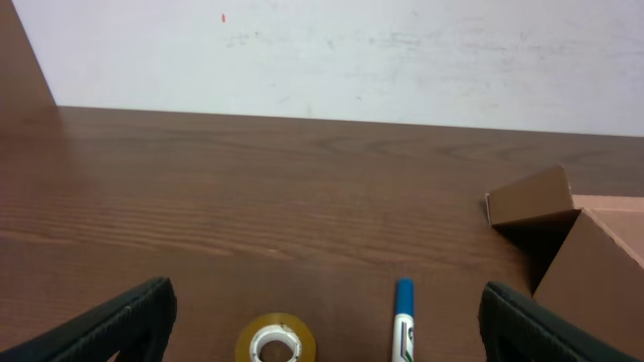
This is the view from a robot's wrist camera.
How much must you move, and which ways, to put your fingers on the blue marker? right: 61 mm; down: 133 mm; forward: 106 mm
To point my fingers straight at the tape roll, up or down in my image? down
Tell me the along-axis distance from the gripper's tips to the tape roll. 96 mm
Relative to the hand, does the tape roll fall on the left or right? left
